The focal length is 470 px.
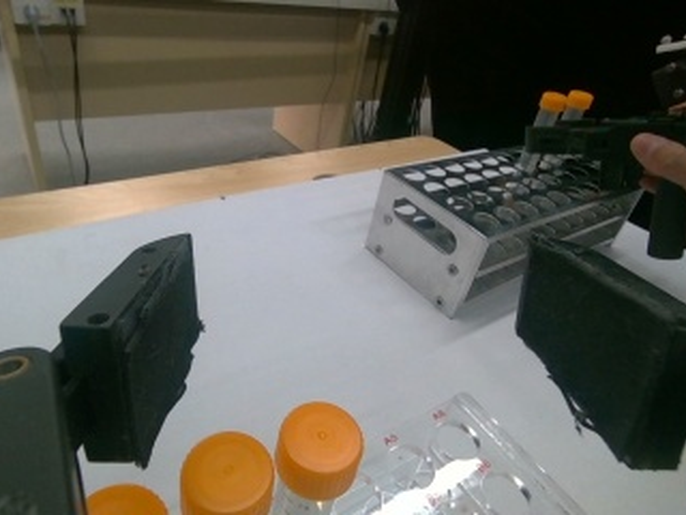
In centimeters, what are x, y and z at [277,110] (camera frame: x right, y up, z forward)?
(-34.5, 77.1, 242.2)

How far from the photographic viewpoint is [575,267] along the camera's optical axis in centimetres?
9.1

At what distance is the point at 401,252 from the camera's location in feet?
1.22

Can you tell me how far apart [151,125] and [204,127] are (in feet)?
0.87

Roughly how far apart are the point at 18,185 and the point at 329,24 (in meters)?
1.28

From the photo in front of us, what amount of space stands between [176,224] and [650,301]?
1.201 ft

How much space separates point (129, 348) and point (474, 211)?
29.8 cm

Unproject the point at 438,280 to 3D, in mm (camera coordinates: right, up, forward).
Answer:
(69, -17, 349)

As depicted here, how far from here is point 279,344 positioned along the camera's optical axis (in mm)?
297

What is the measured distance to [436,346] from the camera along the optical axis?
323mm

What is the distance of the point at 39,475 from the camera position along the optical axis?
0.144ft

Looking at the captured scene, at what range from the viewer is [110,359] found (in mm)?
64

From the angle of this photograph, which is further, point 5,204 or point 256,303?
point 5,204

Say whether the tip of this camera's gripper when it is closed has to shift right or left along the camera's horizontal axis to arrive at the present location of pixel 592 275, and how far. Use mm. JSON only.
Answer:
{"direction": "right", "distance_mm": 43}

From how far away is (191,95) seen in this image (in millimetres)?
1520

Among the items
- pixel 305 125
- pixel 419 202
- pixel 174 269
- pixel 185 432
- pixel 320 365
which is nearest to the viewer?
pixel 174 269

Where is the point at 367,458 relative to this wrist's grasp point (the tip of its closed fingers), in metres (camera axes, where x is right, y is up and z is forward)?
(0.007, -0.070, 0.055)

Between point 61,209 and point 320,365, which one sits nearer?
point 320,365

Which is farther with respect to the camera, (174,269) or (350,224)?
(350,224)

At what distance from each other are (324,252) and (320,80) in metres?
1.54

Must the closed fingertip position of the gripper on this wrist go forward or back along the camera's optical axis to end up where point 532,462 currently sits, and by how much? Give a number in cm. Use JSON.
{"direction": "forward", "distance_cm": 6.4}

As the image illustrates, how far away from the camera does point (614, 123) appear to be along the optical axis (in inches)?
14.51

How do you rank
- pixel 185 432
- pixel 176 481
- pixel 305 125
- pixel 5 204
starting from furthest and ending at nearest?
pixel 305 125 → pixel 5 204 → pixel 185 432 → pixel 176 481

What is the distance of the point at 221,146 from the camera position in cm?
220.0

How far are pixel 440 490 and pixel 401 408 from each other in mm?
112

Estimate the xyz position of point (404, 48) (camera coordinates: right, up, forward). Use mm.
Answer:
(190, 657, 1475)

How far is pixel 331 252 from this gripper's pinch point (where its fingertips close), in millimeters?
282
